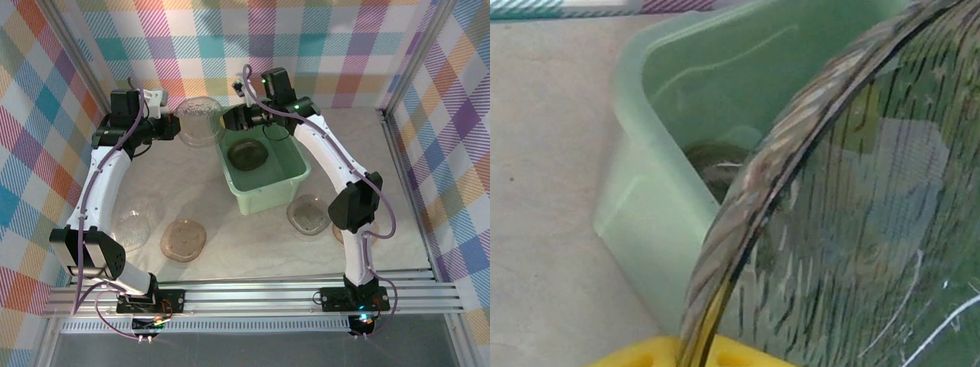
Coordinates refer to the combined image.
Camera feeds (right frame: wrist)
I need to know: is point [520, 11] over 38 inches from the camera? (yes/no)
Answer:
no
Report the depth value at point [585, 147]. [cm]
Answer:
43.8
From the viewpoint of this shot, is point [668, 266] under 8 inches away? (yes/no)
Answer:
no
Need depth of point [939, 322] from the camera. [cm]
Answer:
19.1
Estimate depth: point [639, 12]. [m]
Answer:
0.546
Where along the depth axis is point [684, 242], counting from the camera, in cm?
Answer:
28.2
